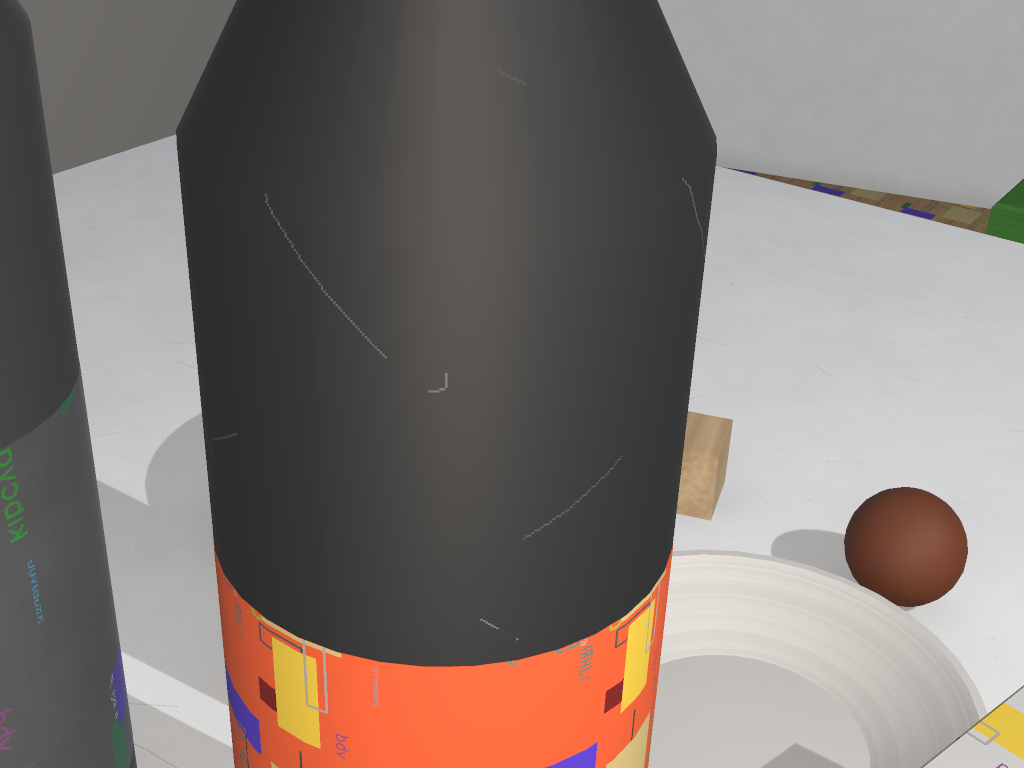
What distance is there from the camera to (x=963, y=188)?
8.835 feet

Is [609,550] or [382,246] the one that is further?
[609,550]

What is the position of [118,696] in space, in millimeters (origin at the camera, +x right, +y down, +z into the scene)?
(-100, 79, 339)

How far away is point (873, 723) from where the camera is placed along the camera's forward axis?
0.423 metres

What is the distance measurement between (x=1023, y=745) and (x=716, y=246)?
48.1 centimetres

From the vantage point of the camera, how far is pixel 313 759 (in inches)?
9.35

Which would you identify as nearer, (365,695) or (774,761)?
(365,695)

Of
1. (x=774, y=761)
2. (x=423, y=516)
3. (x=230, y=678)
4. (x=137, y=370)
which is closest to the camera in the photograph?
(x=423, y=516)

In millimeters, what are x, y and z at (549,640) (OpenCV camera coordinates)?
(6, 43, 223)

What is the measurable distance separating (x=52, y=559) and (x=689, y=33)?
2.613 metres

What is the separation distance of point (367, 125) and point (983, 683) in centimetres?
35.0

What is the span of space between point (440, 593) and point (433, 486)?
0.067 feet

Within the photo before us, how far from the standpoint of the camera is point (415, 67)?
18.1 centimetres

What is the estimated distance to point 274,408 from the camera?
8.06 inches

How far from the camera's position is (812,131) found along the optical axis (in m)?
2.751

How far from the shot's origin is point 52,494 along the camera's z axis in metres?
0.290

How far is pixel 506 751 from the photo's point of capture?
0.759 feet
